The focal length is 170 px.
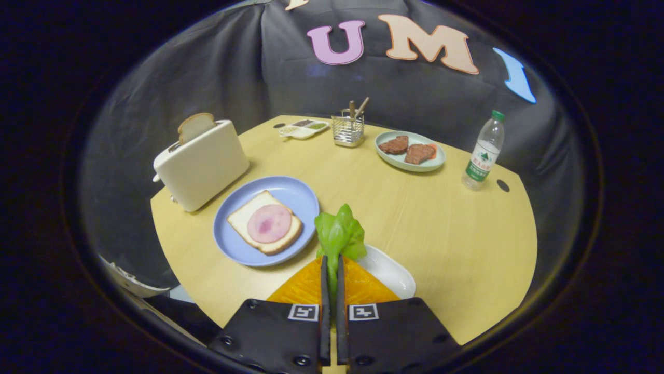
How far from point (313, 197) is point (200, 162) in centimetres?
27.1

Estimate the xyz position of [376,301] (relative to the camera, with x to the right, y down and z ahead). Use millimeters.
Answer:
(23, 70, 77)

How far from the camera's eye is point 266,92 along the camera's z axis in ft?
2.522

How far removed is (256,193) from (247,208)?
76 mm

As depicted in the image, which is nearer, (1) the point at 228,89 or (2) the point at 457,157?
(2) the point at 457,157

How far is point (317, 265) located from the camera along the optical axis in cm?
12.7

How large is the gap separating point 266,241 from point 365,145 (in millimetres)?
409

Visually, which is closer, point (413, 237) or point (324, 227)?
point (324, 227)

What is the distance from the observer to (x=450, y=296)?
16.9 cm

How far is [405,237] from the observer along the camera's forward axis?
264 millimetres

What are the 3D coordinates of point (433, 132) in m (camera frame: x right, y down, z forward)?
(0.391, -0.285, 0.566)

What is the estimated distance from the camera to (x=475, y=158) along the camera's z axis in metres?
0.278

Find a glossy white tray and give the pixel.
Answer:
(394, 272)

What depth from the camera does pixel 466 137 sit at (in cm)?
49.4

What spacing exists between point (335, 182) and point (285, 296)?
1.028ft

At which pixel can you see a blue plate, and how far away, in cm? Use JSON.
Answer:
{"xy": [295, 195], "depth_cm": 33.2}

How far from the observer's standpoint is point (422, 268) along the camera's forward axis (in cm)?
21.7

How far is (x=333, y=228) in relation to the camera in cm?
15.3

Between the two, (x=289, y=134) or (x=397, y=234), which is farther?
(x=289, y=134)

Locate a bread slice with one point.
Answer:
(196, 125)
